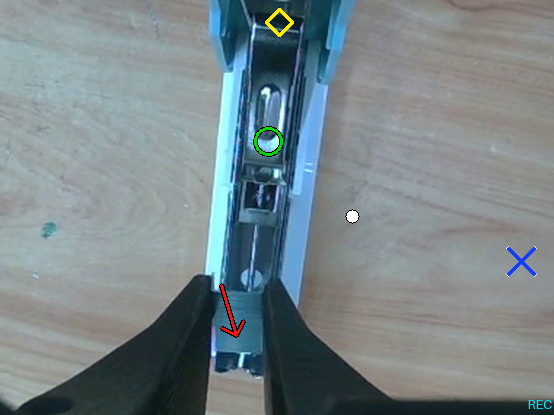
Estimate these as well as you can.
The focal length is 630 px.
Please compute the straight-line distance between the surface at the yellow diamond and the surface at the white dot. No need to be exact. ~8 centimetres
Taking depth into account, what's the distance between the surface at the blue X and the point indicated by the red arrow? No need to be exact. ~10 centimetres
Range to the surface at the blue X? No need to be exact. ~20 centimetres
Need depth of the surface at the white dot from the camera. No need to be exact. ~20 centimetres
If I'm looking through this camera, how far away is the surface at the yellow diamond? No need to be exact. ~13 centimetres
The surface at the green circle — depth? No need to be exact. ~15 centimetres
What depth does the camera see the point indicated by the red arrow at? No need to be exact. ~15 centimetres
